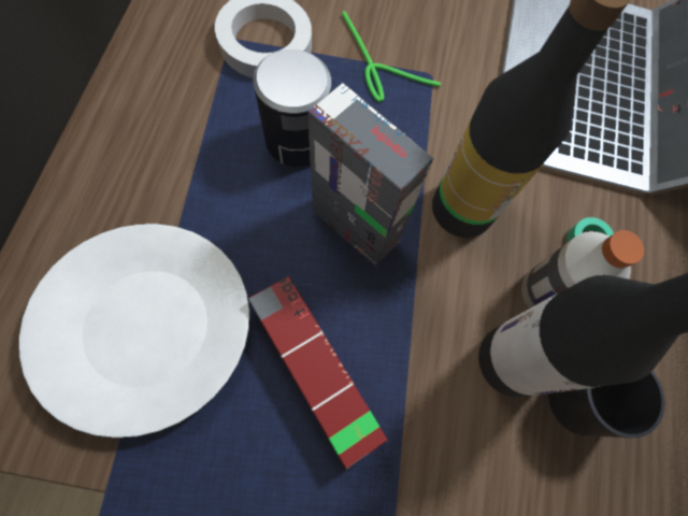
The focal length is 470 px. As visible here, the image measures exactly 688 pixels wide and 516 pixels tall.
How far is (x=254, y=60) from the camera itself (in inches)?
22.38

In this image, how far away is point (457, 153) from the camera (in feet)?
1.443

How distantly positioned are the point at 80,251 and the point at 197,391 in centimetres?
18.0

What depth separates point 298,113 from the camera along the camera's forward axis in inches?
17.82

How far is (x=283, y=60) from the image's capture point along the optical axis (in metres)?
0.465

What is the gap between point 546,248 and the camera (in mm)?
533

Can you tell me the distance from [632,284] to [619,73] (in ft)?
1.513

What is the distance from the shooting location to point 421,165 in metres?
0.352

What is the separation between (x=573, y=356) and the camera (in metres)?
0.307

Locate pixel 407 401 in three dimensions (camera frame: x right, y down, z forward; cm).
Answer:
(6.5, 14.4, 47.3)

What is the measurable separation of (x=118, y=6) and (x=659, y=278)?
0.976m

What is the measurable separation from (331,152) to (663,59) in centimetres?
52.4

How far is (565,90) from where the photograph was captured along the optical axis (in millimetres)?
322

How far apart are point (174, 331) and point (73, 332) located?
9.0 centimetres

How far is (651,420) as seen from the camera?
40.4 centimetres

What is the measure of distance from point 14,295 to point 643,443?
25.56 inches

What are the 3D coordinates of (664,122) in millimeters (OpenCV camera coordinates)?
(408, -173, 567)

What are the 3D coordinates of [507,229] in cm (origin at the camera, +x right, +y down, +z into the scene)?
(19.3, -3.3, 53.9)
